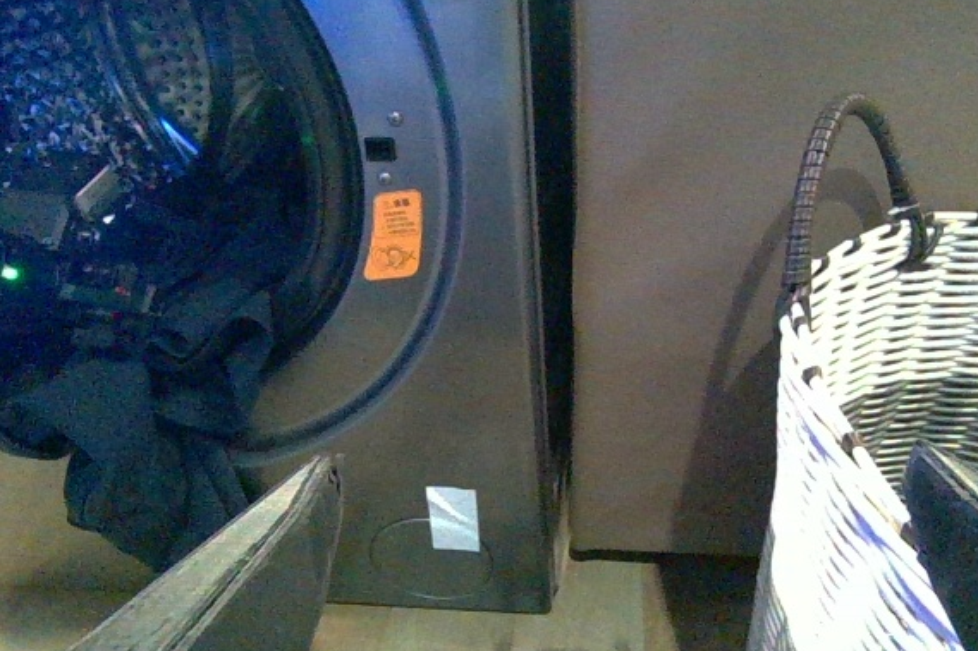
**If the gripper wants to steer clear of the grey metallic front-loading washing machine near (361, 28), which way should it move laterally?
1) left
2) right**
2) right

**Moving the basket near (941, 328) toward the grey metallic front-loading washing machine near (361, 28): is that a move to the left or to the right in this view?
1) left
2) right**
1) left

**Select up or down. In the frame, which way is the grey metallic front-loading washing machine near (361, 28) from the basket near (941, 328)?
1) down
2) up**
2) up

